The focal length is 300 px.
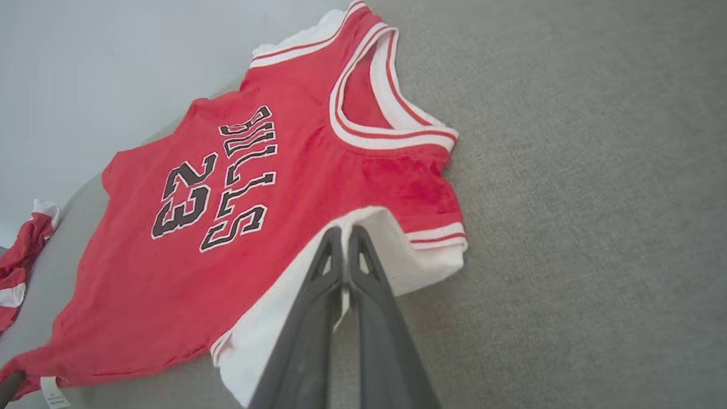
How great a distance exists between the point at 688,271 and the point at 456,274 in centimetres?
10.1

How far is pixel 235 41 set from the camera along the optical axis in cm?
57.6

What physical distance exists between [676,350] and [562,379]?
0.156 ft

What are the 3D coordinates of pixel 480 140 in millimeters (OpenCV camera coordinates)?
(75, -40, 195)

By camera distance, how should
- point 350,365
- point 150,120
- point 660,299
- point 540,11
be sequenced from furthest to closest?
point 150,120
point 540,11
point 350,365
point 660,299

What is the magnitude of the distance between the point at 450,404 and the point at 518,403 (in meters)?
0.03

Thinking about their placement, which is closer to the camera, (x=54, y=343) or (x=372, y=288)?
(x=372, y=288)

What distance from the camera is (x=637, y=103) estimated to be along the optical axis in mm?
165

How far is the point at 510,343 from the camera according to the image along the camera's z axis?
0.474ft

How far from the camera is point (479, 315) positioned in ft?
0.51

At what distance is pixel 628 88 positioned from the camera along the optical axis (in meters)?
0.17

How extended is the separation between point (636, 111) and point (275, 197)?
23.9 centimetres

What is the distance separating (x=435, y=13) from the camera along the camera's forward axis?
0.935 ft

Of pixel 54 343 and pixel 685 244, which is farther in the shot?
pixel 54 343

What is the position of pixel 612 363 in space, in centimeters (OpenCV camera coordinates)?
(11.2, 7.1, 12.5)

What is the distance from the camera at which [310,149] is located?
256 mm

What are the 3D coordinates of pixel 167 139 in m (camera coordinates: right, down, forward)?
(-0.265, -0.088, 0.400)

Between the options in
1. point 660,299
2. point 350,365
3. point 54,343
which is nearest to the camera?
point 660,299

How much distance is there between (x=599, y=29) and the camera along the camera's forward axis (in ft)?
0.65

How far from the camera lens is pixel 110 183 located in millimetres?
415

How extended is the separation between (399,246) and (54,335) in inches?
15.84

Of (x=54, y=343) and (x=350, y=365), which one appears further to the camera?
(x=54, y=343)

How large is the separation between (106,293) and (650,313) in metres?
0.43
